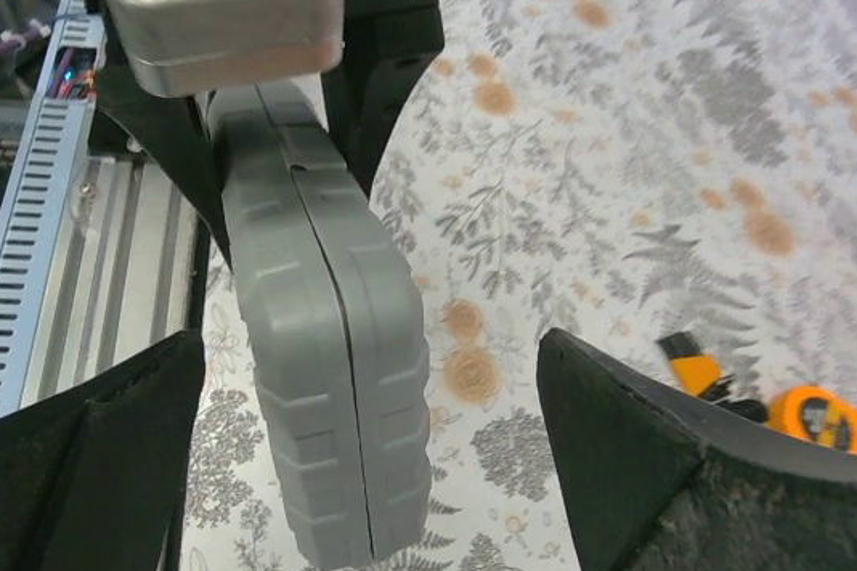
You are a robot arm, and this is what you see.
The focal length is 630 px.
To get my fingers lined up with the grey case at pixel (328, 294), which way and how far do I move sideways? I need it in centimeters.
left: 1.0 centimeters
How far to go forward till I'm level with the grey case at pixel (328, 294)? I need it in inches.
~0.6 inches
